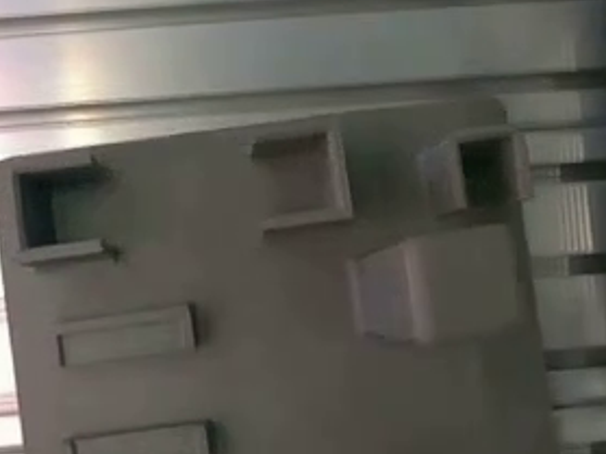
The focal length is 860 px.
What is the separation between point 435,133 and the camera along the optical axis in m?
0.366

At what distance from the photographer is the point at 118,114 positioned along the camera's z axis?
359 mm

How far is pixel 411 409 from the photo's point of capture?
355mm

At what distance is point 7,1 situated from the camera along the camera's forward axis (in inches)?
14.12

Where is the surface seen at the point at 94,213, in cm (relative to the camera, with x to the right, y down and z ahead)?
(-8.5, -0.5, 34.8)

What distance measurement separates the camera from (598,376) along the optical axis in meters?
0.372

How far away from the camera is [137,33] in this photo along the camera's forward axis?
0.363 m

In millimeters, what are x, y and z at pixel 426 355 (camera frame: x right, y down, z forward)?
(50, 53, 358)

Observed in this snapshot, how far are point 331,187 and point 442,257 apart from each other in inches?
4.54

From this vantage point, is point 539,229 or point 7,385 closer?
point 7,385

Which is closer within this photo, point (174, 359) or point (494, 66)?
point (174, 359)

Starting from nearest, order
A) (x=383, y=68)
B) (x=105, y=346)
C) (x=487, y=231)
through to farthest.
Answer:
(x=487, y=231), (x=105, y=346), (x=383, y=68)

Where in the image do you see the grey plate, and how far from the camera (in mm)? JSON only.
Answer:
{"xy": [283, 381], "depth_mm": 350}

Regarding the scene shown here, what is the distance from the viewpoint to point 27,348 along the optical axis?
1.118 ft

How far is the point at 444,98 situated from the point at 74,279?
17.3cm

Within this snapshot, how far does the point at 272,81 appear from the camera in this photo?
367mm

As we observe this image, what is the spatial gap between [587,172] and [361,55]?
0.109 meters

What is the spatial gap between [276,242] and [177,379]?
0.226ft
